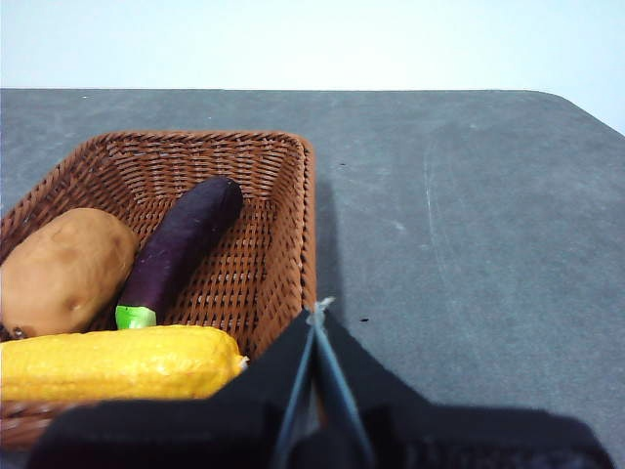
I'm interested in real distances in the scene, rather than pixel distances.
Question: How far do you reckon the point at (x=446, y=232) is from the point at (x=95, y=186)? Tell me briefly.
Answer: Somewhere around 29.2 centimetres.

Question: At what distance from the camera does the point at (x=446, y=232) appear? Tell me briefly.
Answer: About 37.9 centimetres from the camera.

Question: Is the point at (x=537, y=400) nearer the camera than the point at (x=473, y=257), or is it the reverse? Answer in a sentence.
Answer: The point at (x=537, y=400) is nearer the lens.

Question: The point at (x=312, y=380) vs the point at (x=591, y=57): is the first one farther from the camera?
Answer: No

